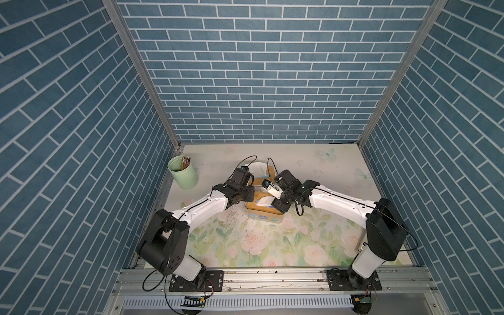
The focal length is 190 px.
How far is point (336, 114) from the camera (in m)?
1.10
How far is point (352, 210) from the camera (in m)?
0.51
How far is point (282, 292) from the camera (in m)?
0.74
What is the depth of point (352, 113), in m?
1.10
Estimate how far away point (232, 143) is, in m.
1.27
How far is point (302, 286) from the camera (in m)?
0.74
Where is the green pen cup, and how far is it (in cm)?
(186, 178), 92.6 cm
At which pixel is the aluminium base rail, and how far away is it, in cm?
(311, 280), 76.8 cm
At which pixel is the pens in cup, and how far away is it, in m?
(185, 161), 0.906 m
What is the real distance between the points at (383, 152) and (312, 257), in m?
0.68
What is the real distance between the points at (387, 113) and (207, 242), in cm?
109.7
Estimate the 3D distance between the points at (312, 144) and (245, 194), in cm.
68.7
